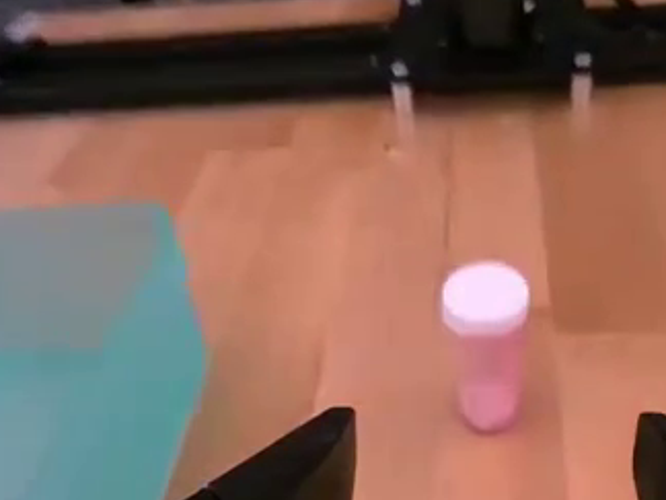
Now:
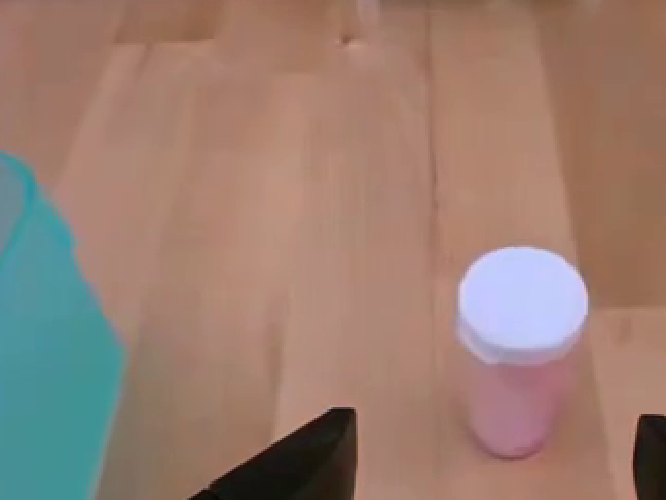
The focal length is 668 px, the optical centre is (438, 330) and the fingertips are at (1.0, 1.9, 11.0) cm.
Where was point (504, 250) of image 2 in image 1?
[476, 267]
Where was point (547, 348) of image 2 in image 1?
[500, 327]
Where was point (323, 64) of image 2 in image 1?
[369, 164]
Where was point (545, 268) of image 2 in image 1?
[503, 279]
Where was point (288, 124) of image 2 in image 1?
[340, 205]
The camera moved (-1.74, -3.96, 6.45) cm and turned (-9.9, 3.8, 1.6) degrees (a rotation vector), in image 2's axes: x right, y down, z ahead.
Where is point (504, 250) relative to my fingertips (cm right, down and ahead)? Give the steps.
In image 1: (476, 267)
Lens distortion: small
Without the rotation = (476, 267) rotated by (9.9, -3.8, -1.6) degrees = (429, 147)
Shift in y = 147 - 250 = -103 px
Pixels from centre = 147 - 330 = -183 px
Depth = (focal length * move down - pixels from centre * move ahead) / shift = (668 * (-3.96) - (-183) * 6.45) / (-103) = (-2645.28 - (-1180.35)) / (-103) = -1464.93 / (-103) = 14.2 cm
Right of the camera = (x - centre x) * depth / focal length = (504 - 438) * 14.2 / 668 = 1.4 cm
Down from the camera = (y - centre y) * depth / focal length = (250 - 330) * 14.2 / 668 = -1.7 cm
Offset = (right, down, depth) - fingertips = (1.4, -1.7, 14.2) - (1.0, 1.9, 11.0) = (0.4, -3.6, 3.2) cm
Is that point where the fingertips would close? no
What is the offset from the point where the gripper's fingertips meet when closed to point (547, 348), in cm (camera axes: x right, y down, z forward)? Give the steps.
In image 1: (500, 327)
Lens distortion: small
Without the rotation = (500, 327) rotated by (9.9, -3.8, -1.6) degrees = (454, 209)
Shift in y = 209 - 348 = -139 px
Pixels from centre = 209 - 330 = -121 px
Depth = (focal length * move down - pixels from centre * move ahead) / shift = (668 * (-3.96) - (-121) * 6.45) / (-139) = (-2645.28 - (-780.45)) / (-139) = -1864.83 / (-139) = 13.4 cm
Right of the camera = (x - centre x) * depth / focal length = (547 - 438) * 13.4 / 668 = 2.2 cm
Down from the camera = (y - centre y) * depth / focal length = (348 - 330) * 13.4 / 668 = 0.4 cm
Offset = (right, down, depth) - fingertips = (2.2, 0.4, 13.4) - (1.0, 1.9, 11.0) = (1.2, -1.5, 2.4) cm
Is that point where the fingertips would close? no
